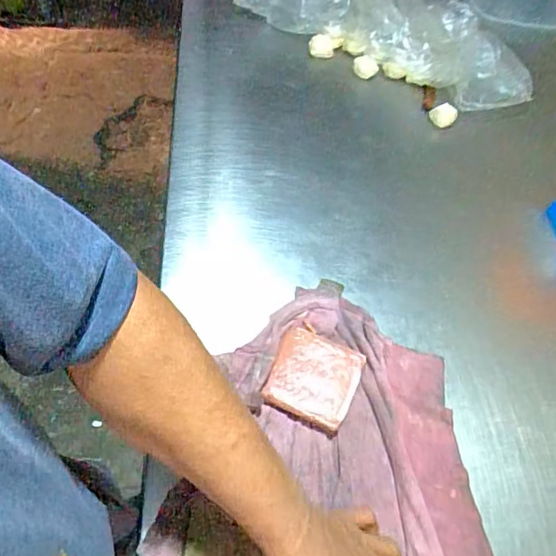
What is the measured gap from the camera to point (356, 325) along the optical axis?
647mm

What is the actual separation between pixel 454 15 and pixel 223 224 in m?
0.53

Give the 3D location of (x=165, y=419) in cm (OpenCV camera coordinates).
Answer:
(-7.5, 9.4, 32.5)

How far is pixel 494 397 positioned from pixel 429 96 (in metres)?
0.56

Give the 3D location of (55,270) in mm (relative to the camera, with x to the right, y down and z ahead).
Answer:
(-120, -4, 258)

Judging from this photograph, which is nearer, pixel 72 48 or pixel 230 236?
pixel 230 236

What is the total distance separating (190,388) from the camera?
32.9 cm

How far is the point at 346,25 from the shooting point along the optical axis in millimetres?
934

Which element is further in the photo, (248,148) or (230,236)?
(248,148)

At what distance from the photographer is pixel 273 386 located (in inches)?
22.88

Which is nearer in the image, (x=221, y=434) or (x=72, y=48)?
(x=221, y=434)

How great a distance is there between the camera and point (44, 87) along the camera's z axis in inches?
79.49

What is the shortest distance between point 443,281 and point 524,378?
164mm

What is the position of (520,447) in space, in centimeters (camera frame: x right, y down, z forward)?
(28.5, 20.0, 61.0)

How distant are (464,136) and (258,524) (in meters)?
0.77

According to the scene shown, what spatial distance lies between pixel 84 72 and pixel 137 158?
1.495ft

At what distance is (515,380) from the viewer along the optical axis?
66.0 centimetres

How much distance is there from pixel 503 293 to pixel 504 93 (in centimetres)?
37.8

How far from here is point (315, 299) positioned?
0.65 metres

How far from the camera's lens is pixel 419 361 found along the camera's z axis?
25.49 inches

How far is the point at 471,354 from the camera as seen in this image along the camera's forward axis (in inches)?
26.37

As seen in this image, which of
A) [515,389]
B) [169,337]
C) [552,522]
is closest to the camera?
[169,337]

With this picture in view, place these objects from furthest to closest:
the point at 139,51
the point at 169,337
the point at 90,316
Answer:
the point at 139,51
the point at 169,337
the point at 90,316
